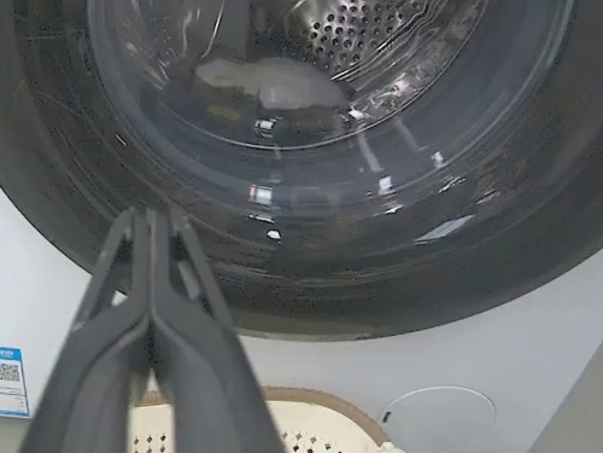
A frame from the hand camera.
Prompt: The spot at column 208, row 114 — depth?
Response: The camera is 45.5 cm from the spot at column 208, row 114.

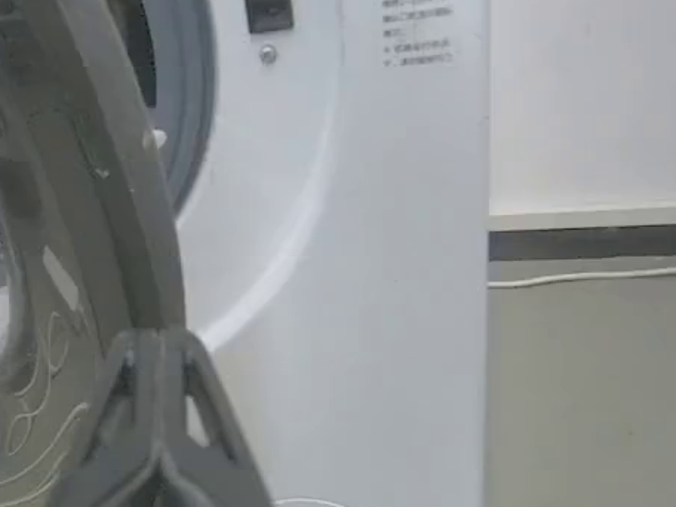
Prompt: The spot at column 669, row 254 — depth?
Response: The camera is 99.0 cm from the spot at column 669, row 254.

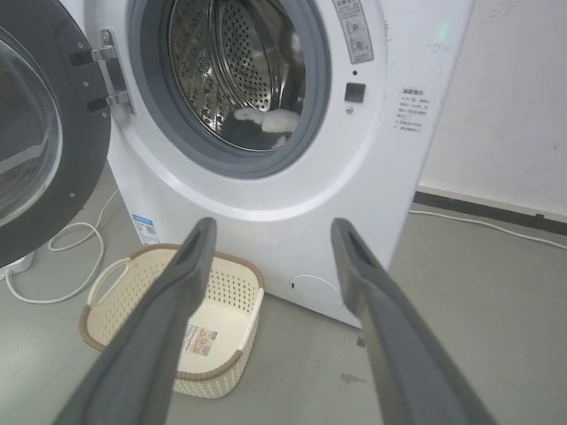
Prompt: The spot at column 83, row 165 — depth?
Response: The camera is 47.1 cm from the spot at column 83, row 165.

